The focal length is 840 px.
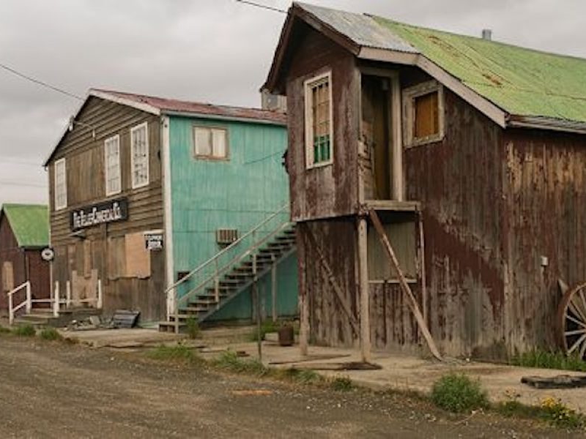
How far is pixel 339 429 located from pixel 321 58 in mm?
8282

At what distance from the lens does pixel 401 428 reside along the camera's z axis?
9.04m

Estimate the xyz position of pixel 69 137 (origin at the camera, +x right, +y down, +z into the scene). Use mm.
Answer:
(-7718, -2842, 29191)

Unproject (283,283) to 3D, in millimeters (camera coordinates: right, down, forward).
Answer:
(-282, 1829, 24082)

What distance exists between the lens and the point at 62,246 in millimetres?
29711

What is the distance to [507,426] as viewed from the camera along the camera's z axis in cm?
890

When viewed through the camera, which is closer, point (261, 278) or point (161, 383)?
point (161, 383)

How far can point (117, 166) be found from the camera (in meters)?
25.7

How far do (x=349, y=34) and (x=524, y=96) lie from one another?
3.11 meters

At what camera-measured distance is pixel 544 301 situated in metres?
13.6

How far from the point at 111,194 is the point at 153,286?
13.3 feet

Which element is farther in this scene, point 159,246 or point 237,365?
point 159,246

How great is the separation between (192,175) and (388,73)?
9326 millimetres

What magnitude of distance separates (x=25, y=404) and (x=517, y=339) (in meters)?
7.39

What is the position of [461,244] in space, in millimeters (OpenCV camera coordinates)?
(2812, 410, 14089)

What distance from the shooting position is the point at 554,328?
44.5ft

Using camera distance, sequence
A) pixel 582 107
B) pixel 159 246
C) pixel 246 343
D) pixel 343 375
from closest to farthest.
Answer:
1. pixel 343 375
2. pixel 582 107
3. pixel 246 343
4. pixel 159 246

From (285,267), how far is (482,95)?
464 inches

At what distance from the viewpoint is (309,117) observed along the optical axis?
15.8 metres

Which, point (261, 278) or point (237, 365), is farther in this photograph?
point (261, 278)

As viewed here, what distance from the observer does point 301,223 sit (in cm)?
1681

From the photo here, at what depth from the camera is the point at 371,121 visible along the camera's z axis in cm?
1532

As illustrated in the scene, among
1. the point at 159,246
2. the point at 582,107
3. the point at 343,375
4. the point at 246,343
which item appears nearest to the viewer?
the point at 343,375
